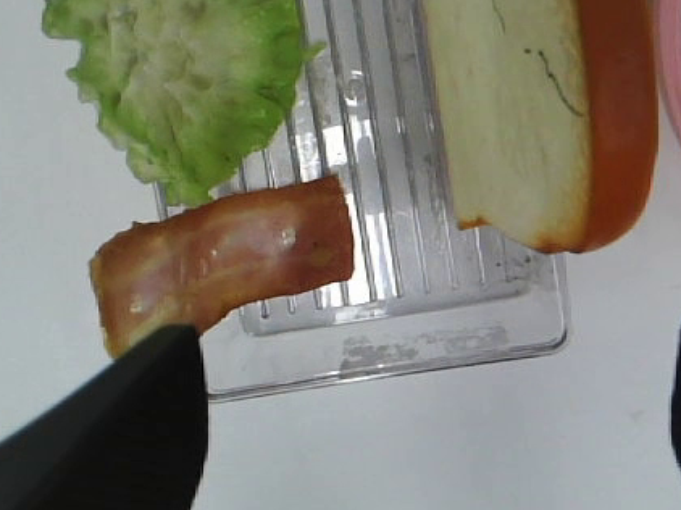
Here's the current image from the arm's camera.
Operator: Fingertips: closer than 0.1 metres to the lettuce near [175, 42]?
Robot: no
